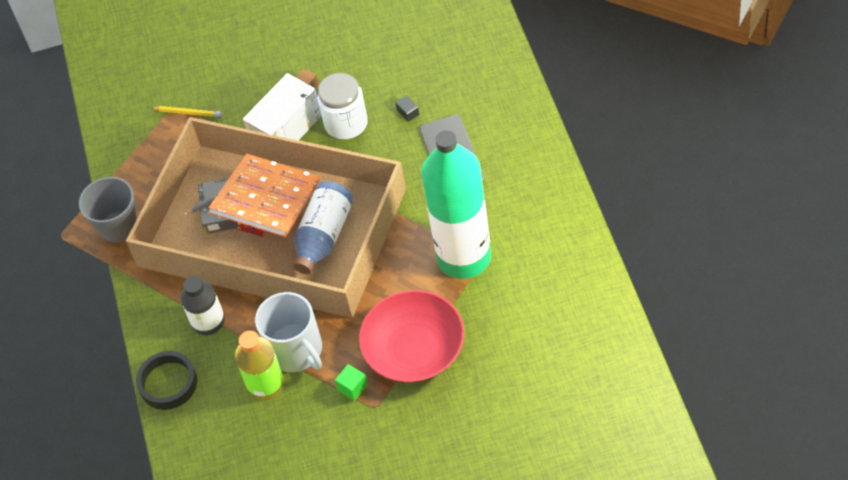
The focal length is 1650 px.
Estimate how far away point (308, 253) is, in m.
2.63
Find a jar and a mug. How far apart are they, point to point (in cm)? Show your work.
Jar: pixel (342, 106), depth ≈ 274.2 cm
Mug: pixel (290, 331), depth ≈ 260.6 cm
Gap in the image plane ≈ 37.4 cm
Depth gap = 274.2 - 260.6 = 13.6 cm
Straight-line distance = √(gap in the image plane² + depth gap²) = √(37.4² + 13.6²) = 39.8 cm
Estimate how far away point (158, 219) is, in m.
2.74
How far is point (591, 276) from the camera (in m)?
2.61
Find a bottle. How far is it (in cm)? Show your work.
Position in the image: (321, 224)
Opposite edges: (300, 272), (339, 184)
Apparent size = √((339 - 300)² + (272 - 184)²) = 96 px
Real size ≈ 16.2 cm
Distance = focal length × real size / apparent size = 1650 × 16.2 / 96 = 278.4 cm
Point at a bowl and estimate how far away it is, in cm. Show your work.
Position in the image: (411, 336)
Opposite edges: (376, 370), (446, 300)
Apparent size = √((446 - 376)² + (370 - 300)²) = 99 px
Real size ≈ 15.5 cm
Distance = focal length × real size / apparent size = 1650 × 15.5 / 99 = 258.3 cm
